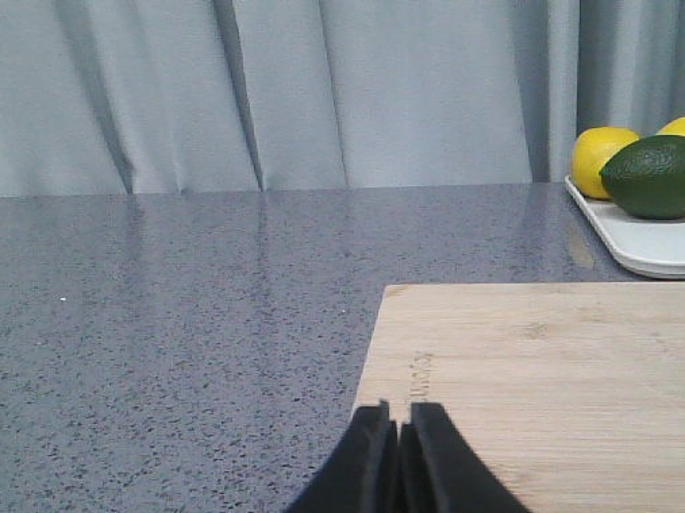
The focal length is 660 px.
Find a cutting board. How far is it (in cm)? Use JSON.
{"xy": [654, 415], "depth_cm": 25.2}
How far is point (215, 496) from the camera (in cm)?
24.4
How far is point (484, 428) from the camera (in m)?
0.247
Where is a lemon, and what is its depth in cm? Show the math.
Location: (596, 145)
Edges: (581, 192), (613, 127)
Span in pixels = sqrt((613 - 581)^2 + (192 - 127)^2) = 72 px
True span ≈ 6.0 cm
Distance = focal length * true span / span in pixels = 660 * 6.0 / 72 = 55.0 cm
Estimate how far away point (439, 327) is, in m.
0.331
